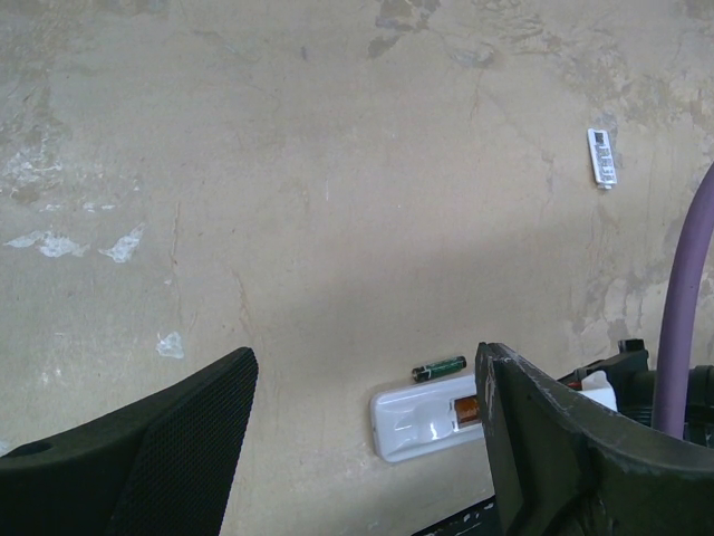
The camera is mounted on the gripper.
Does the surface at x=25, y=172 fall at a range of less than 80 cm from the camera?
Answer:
yes
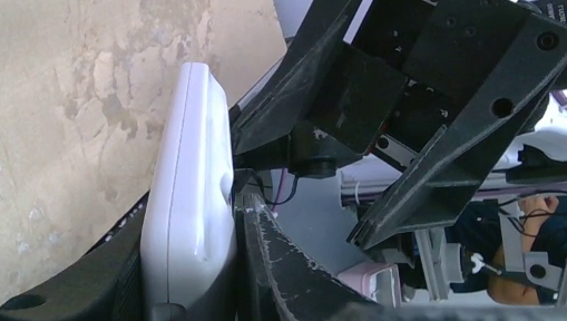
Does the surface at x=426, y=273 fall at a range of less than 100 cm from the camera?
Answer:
no
